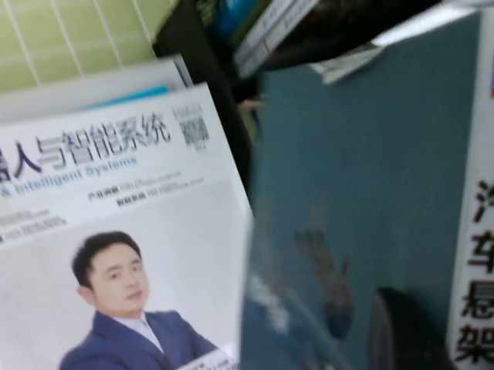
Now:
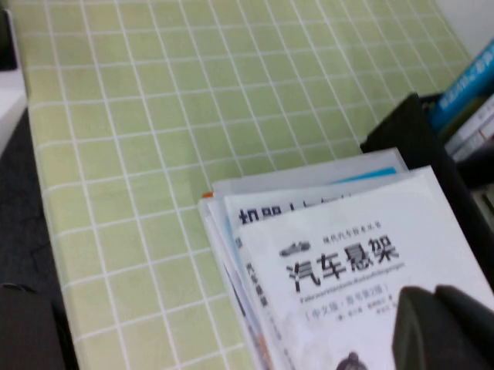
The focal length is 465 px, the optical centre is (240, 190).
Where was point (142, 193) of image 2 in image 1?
out of view
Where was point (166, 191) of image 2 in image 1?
out of view
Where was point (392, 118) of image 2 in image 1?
[176, 18]
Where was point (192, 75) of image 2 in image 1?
out of view
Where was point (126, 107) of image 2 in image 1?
out of view
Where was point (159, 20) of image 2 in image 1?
out of view
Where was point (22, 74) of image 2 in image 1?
out of view
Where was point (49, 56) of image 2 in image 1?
out of view
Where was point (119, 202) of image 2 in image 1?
out of view
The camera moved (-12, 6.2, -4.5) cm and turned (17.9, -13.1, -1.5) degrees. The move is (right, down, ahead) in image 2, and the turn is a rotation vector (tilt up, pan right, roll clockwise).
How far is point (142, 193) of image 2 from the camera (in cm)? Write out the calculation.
Match in image 1: out of view, so can't triangulate
Depth ≈ 46.1 cm
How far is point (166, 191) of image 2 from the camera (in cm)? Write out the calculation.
Match in image 1: out of view, so can't triangulate
Depth ≈ 46.8 cm
